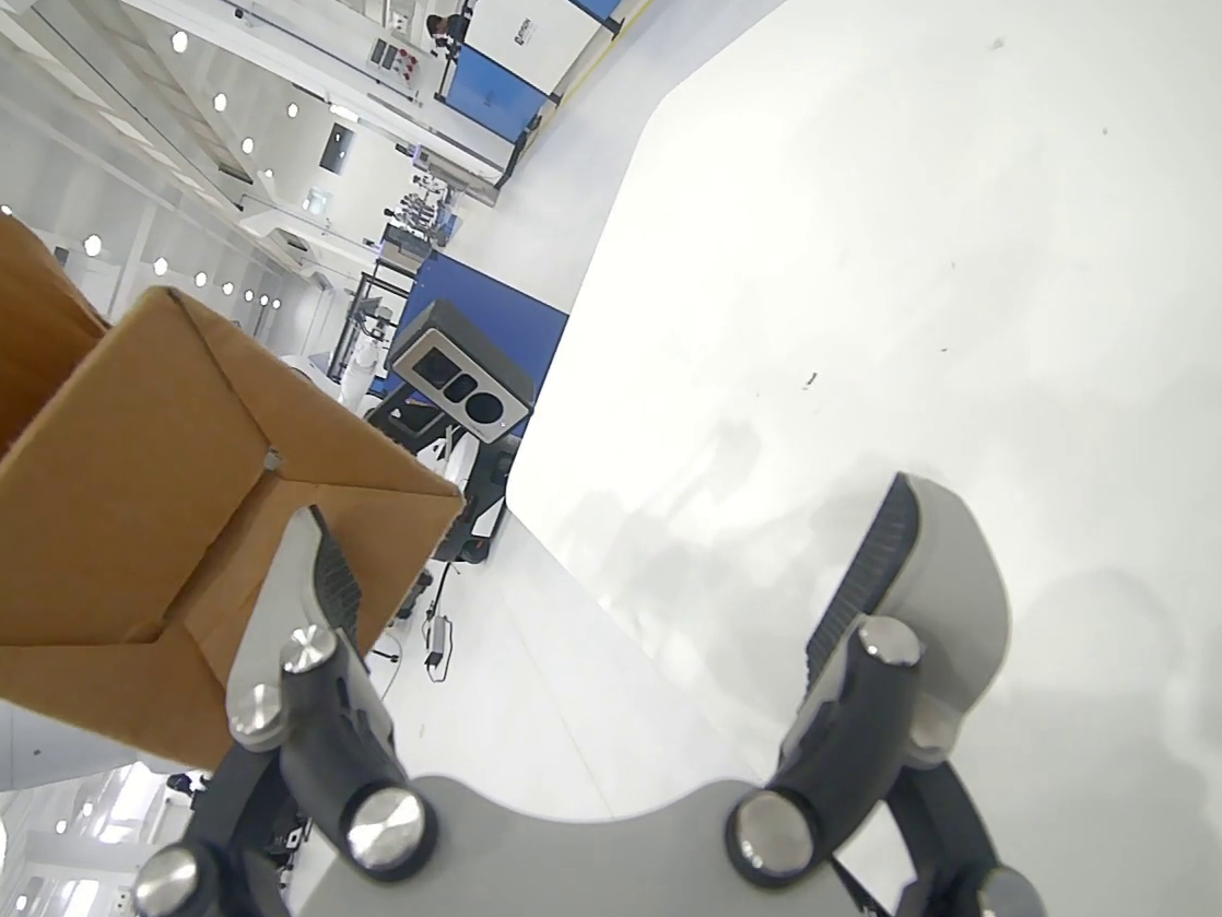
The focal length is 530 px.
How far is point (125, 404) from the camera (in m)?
0.099
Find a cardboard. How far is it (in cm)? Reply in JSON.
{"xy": [90, 590], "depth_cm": 10.3}
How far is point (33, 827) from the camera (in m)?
4.049
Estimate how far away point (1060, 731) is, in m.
0.173
